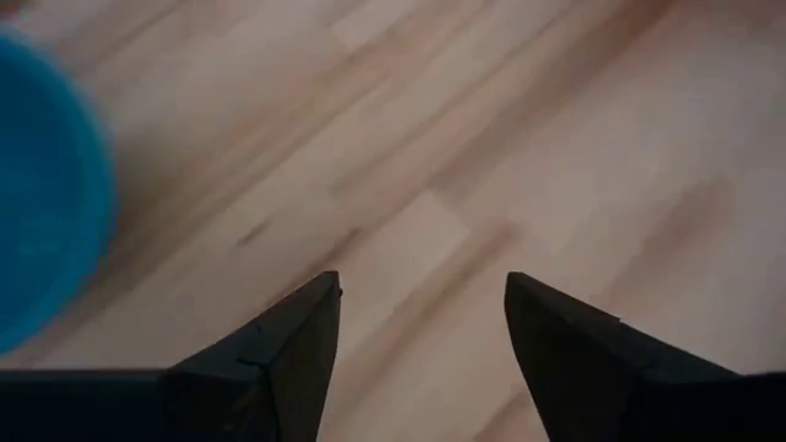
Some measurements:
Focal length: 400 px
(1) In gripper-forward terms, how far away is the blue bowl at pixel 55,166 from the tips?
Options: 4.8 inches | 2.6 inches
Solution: 4.8 inches
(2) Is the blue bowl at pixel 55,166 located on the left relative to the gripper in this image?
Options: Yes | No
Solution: Yes
